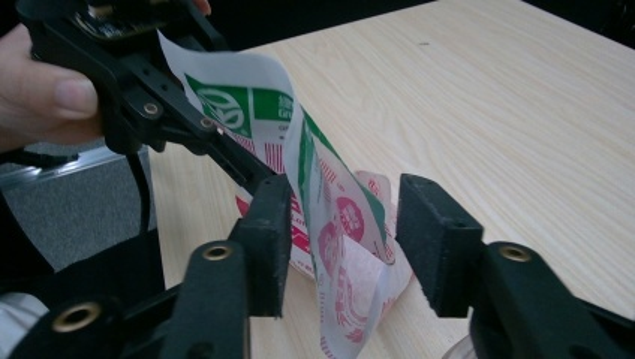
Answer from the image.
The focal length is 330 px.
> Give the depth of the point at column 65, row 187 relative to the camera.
116.4 centimetres.
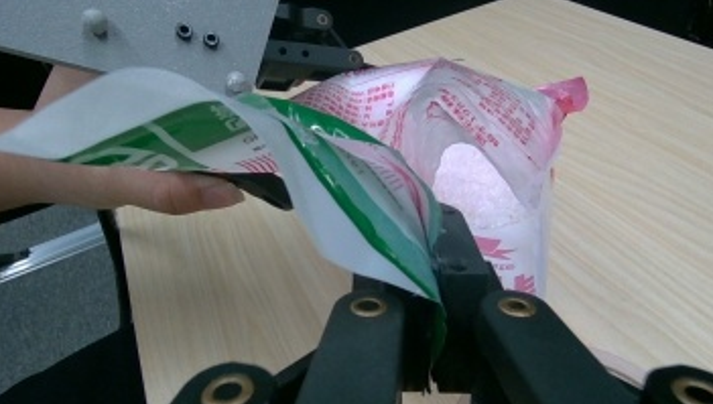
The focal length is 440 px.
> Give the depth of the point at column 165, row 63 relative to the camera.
11.9 centimetres.
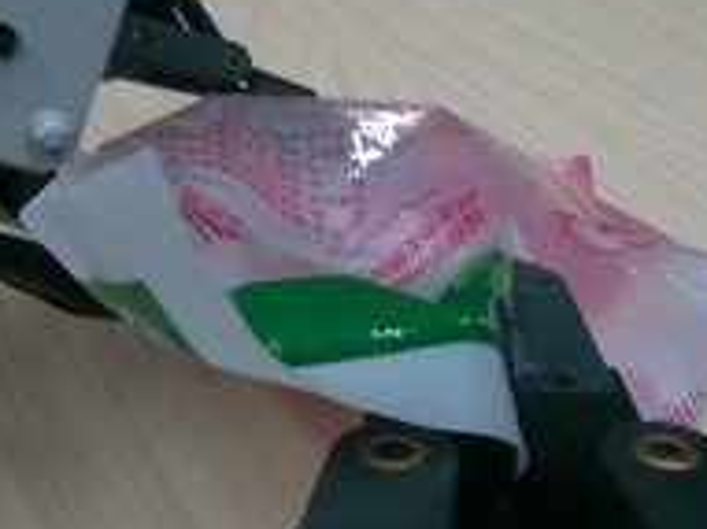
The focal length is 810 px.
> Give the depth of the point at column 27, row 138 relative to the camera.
11.9 centimetres.
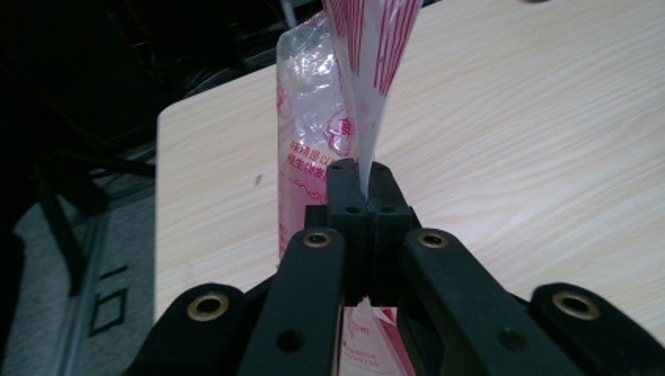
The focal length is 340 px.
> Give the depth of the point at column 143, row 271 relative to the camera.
106.4 centimetres.
